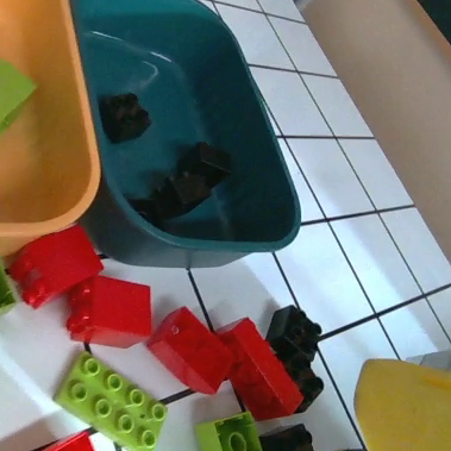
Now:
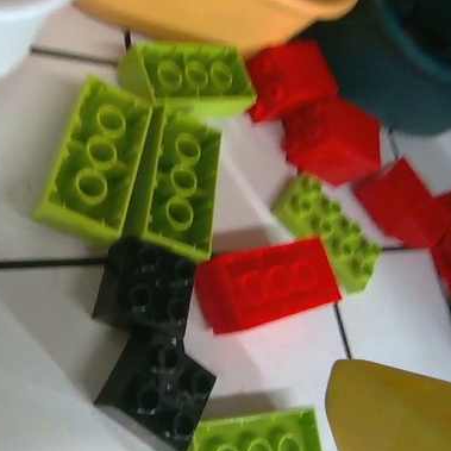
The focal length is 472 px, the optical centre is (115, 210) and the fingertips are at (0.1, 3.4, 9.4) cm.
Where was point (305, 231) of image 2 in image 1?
[84, 416]
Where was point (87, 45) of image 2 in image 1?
out of view
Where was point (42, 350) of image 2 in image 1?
out of view
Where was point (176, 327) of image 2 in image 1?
out of view
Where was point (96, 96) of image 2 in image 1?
out of view
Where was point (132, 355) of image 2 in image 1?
out of view
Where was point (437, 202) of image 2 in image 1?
[220, 342]
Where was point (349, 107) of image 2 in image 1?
[115, 282]
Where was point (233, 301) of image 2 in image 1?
out of view
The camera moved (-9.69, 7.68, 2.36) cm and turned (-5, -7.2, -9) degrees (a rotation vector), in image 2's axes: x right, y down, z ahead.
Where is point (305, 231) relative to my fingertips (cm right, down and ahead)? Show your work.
In image 1: (84, 416)
Lens distortion: small
With the camera's turn undone = (84, 416) rotated by (5, 7.2, 9) degrees = (116, 366)
Parallax in x = 116 - 305 = -189 px
Pixels from centre = 116 - 115 = 1 px
Depth = (focal length · move right - pixels from centre · move ahead) / parallax = (472 · (-9.69) - 1 · 2.36) / (-189) = (-4573.68 - 2.36) / (-189) = -4576.04 / (-189) = 24.2 cm
Right of the camera = (x - centre x) · depth / focal length = (305 - 115) · 24.2 / 472 = 9.7 cm
Down from the camera = (y - centre y) · depth / focal length = (231 - 210) · 24.2 / 472 = 1.1 cm
Offset = (right, down, depth) - fingertips = (9.7, 1.1, 24.2) - (0.1, 3.4, 9.4) = (9.6, -2.3, 14.8) cm
Is that point where the fingertips would close? no
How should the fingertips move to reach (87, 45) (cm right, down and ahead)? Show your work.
In image 1: out of view, so can't triangulate
Estimated depth ≈ 23.0 cm
Right of the camera = (x - centre x) · depth / focal length = (87 - 115) · 23.0 / 472 = -1.4 cm
Down from the camera = (y - centre y) · depth / focal length = (45 - 210) · 23.0 / 472 = -8.0 cm
Offset = (right, down, depth) - fingertips = (-1.4, -8.0, 23.0) - (0.1, 3.4, 9.4) = (-1.5, -11.4, 13.6) cm
Is that point where the fingertips would close? no
